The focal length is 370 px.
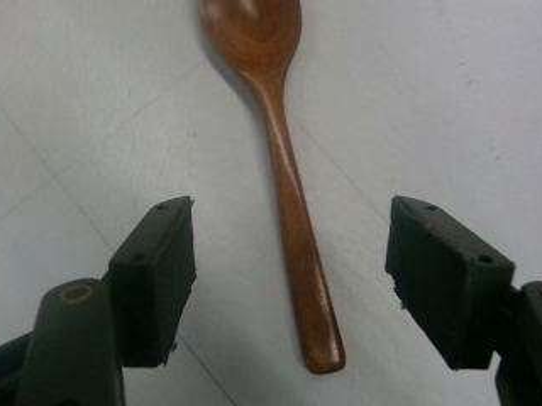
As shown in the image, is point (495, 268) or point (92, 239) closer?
point (495, 268)

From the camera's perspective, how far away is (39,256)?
0.472 ft

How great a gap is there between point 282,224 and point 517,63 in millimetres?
129

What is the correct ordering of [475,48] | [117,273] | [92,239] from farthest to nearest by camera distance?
[475,48] > [92,239] > [117,273]

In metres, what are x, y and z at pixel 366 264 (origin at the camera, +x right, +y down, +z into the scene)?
(0.039, 0.025, 0.152)

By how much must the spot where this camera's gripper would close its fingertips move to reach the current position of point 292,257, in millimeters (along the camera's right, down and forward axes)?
(3, 13, 33)

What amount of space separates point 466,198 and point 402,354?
71 mm

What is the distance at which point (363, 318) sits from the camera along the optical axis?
150 mm

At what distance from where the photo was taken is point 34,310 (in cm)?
14.1

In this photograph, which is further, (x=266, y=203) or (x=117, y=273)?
(x=266, y=203)

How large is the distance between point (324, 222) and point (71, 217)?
103 millimetres

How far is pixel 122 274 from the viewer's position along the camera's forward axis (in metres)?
0.07

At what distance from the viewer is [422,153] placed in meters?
0.16

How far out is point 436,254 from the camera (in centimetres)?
8.2

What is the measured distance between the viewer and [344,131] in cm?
15.8

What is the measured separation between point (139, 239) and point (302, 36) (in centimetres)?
12.4

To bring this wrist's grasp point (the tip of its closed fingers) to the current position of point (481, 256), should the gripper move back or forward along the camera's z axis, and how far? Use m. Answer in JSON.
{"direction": "back", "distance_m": 0.040}

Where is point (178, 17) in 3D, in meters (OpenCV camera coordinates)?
(-0.040, -0.081, 0.158)

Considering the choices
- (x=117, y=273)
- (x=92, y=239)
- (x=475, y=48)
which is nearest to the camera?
(x=117, y=273)

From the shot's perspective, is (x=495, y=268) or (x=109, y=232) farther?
(x=109, y=232)

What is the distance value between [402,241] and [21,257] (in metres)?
0.14

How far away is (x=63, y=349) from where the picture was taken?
5.4 cm

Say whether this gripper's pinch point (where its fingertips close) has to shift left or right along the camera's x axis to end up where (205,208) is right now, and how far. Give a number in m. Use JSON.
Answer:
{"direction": "left", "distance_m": 0.032}

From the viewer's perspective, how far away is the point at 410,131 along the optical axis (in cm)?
16.0

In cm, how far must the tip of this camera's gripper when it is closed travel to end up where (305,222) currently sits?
3.4

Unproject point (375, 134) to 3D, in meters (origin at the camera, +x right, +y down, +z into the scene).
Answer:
(0.044, -0.029, 0.159)

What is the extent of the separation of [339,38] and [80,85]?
0.11 metres
